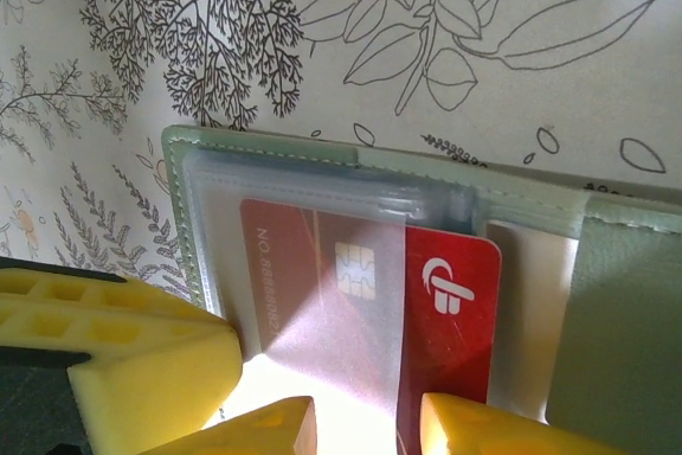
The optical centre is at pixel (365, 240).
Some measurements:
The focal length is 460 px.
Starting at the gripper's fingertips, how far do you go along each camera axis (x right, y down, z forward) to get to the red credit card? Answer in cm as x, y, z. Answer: (1.4, -2.5, -1.3)
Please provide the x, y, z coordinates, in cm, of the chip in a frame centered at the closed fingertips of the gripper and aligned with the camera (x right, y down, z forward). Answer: (-0.3, -3.0, -0.2)
